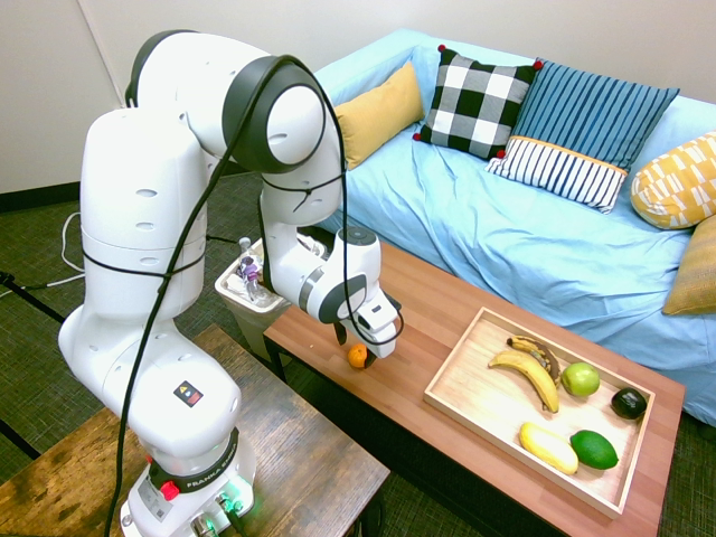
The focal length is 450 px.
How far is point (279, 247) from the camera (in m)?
0.747
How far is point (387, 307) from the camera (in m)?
0.874
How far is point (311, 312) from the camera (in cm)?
77.7
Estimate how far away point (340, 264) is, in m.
0.767
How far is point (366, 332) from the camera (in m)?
0.911
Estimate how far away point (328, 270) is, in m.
0.767
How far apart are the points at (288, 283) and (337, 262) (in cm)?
9.4
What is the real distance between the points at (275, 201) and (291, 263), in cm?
19.8
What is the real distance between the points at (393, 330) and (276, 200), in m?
0.396
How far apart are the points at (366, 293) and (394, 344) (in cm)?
16.2
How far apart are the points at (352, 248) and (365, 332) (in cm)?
21.9
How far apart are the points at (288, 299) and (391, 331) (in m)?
0.216
